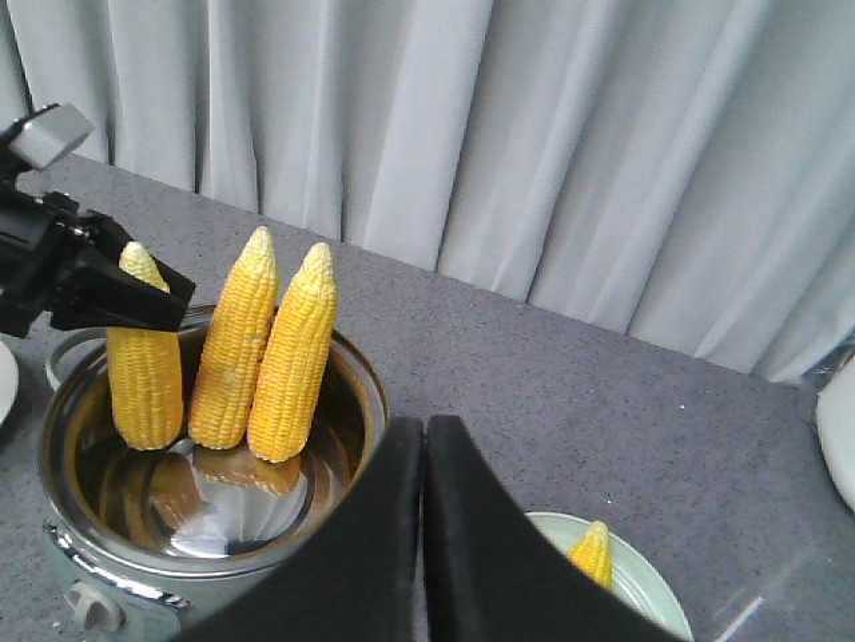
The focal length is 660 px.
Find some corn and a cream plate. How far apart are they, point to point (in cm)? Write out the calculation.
Corn: pixel (298, 347), depth ~ 50.5 cm
Cream plate: pixel (636, 582), depth ~ 54.4 cm
Offset across the image ~ 33.1 cm
Depth offset = 54.4 - 50.5 = 3.9 cm
Straight-line distance = sqrt(offset across the image**2 + depth offset**2) = sqrt(33.1**2 + 3.9**2) = 33.3 cm
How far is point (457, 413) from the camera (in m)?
0.66
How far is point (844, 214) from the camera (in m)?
0.64
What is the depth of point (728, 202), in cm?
68.1
